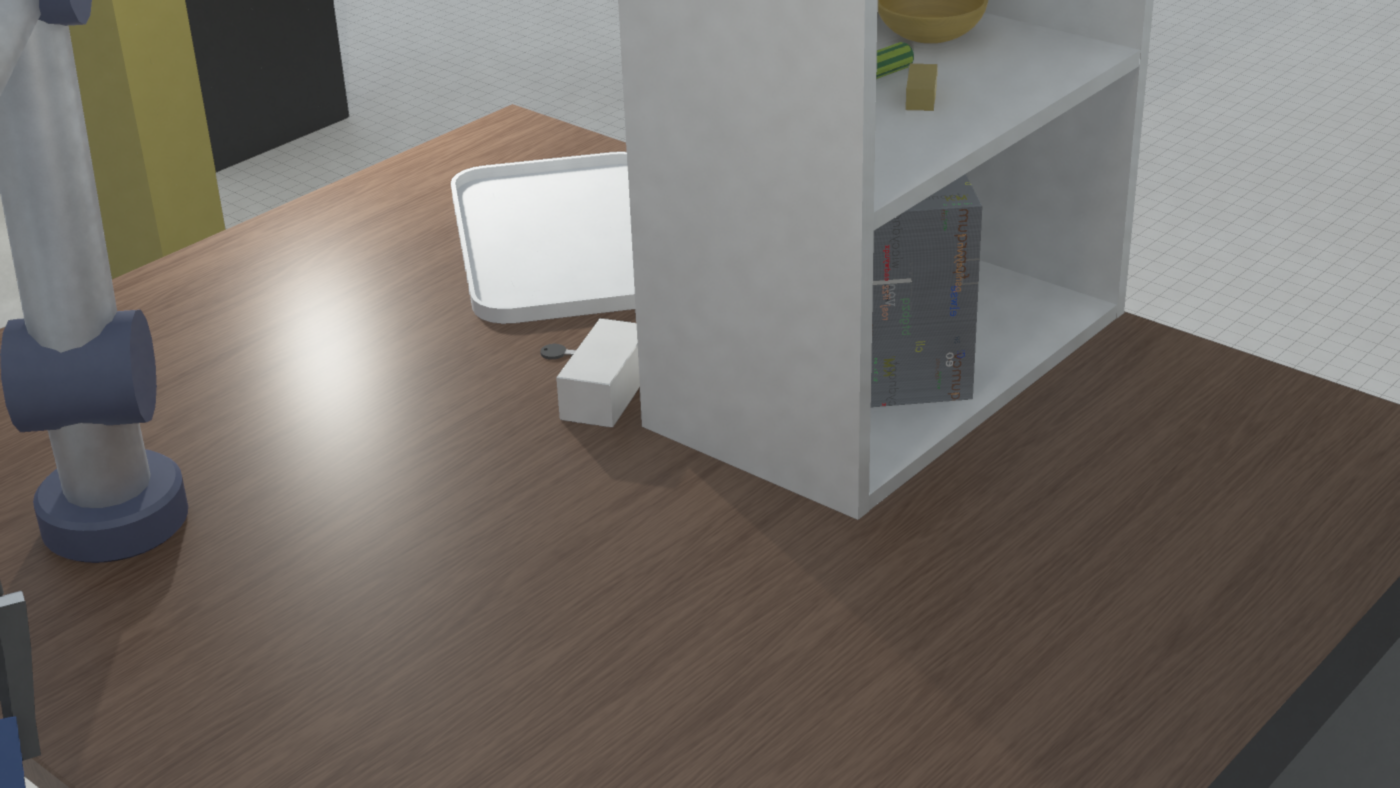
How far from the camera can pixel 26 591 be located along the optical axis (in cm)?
134.9

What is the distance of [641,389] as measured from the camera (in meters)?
1.489

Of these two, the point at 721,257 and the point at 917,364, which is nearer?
the point at 721,257

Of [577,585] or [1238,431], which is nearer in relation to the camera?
[577,585]

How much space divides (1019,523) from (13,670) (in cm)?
69.2

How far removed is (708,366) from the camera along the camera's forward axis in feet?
4.680

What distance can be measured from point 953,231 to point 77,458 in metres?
0.649

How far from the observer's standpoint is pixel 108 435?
1348 mm

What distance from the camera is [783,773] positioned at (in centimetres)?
116.7

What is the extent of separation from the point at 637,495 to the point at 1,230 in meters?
1.873

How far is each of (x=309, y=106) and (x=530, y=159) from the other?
1809mm

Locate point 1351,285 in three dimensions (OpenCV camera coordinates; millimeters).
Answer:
(1023, -170, 3024)

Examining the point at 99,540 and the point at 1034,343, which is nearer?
the point at 99,540

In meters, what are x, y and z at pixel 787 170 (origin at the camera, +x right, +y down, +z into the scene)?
(0.059, -0.150, 1.290)

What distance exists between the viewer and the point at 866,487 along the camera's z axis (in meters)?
1.385

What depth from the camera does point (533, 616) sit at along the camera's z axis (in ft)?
4.286

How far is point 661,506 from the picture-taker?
1413 mm
